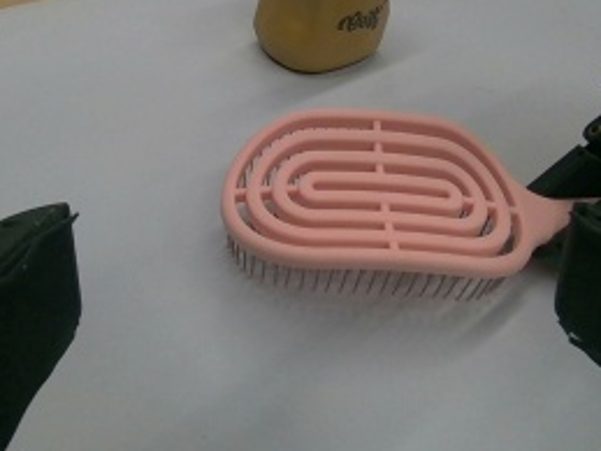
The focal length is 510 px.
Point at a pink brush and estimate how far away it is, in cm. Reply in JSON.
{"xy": [377, 205], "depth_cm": 18.7}
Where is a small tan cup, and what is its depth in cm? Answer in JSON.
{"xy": [321, 12], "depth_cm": 28.7}
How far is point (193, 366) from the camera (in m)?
0.170
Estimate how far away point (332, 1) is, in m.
0.283
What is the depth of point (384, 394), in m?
0.167
